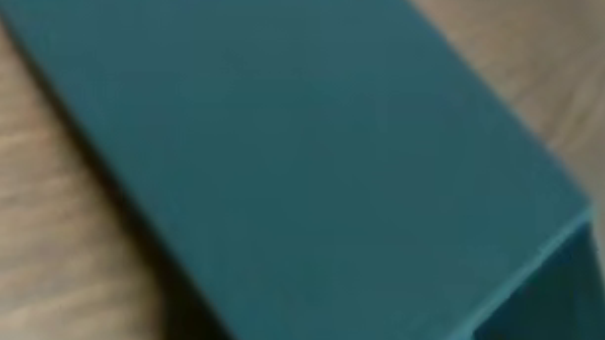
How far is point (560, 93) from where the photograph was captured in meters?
0.509

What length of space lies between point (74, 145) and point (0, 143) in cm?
2.7

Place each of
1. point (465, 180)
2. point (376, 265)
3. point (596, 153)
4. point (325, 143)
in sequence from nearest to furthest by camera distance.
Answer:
point (376, 265) < point (325, 143) < point (465, 180) < point (596, 153)

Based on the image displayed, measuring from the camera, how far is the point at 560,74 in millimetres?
514

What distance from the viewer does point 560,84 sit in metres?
0.512

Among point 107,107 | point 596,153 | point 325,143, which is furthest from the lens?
point 596,153

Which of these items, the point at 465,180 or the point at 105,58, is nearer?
the point at 105,58

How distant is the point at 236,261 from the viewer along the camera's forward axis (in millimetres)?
193

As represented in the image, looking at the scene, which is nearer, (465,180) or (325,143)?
(325,143)

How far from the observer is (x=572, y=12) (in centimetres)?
54.7

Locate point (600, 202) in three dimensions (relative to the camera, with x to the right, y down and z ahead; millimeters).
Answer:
(224, 27, 532)

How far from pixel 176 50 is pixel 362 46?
0.092m

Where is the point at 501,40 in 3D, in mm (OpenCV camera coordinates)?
(128, -84, 458)

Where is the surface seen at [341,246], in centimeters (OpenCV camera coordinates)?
(1.2, 2.6, 22.1)

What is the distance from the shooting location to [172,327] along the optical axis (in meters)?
0.237

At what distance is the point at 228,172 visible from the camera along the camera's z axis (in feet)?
0.695

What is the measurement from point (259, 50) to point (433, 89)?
0.279 ft

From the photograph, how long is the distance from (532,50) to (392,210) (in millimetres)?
292

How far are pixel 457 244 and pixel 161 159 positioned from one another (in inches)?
4.63

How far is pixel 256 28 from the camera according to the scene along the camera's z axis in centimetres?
26.4

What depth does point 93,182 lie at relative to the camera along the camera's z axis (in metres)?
0.224

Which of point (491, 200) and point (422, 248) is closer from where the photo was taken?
point (422, 248)
